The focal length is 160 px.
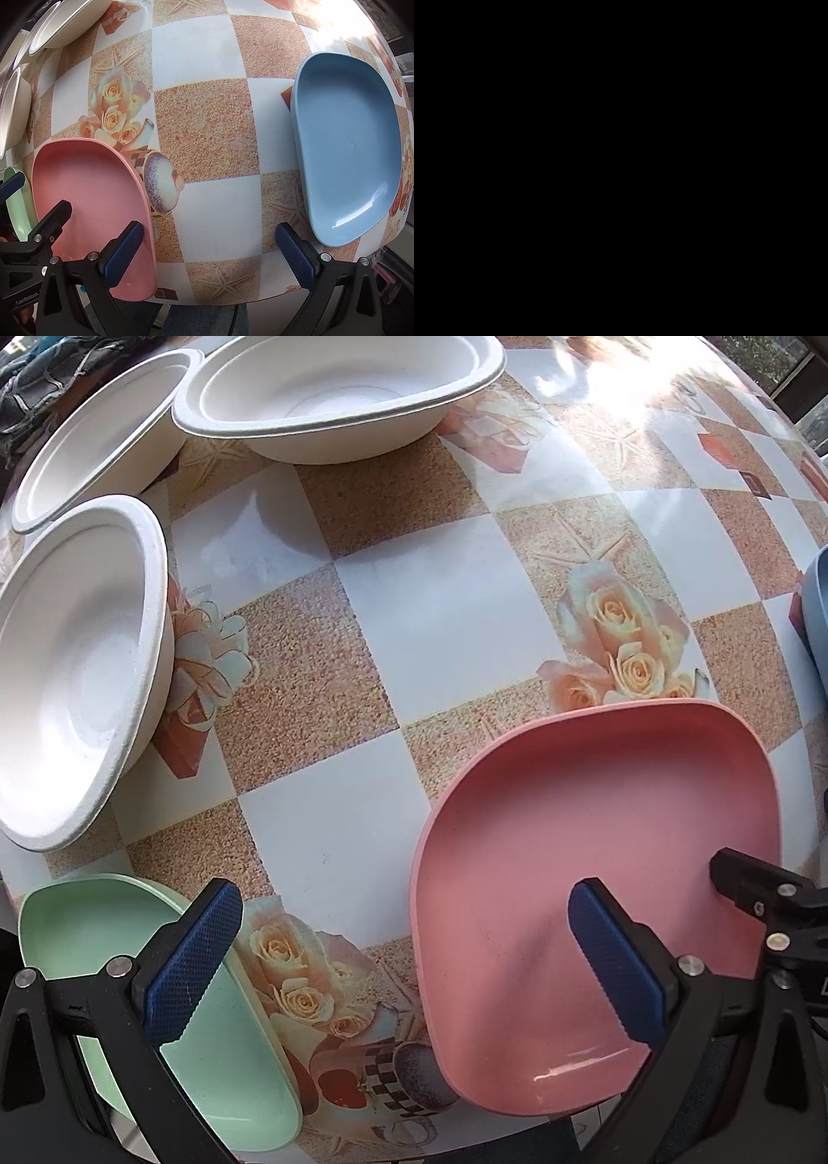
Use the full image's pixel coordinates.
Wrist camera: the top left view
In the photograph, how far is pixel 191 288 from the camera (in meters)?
0.129

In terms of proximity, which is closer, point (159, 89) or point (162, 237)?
point (159, 89)

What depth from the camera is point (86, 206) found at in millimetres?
125

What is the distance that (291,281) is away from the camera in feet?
0.394

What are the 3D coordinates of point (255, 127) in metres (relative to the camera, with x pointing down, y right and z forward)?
(-0.032, 0.031, 0.096)

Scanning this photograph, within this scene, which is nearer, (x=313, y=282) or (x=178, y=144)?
(x=313, y=282)

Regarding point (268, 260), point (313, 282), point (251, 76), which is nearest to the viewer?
point (313, 282)

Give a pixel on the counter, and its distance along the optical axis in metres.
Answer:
(207, 129), 0.099 metres

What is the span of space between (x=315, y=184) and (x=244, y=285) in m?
0.111

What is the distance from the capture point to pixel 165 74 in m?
0.093

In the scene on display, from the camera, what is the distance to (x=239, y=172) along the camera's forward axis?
0.103 meters

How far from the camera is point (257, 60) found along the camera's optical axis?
8.5cm

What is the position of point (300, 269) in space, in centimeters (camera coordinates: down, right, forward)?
(5.2, 5.1, 6.6)

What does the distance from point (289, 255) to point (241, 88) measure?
0.375 feet

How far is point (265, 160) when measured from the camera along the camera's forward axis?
0.328 feet

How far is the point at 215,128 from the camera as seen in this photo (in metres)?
0.099

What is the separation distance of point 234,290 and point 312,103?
0.175 meters
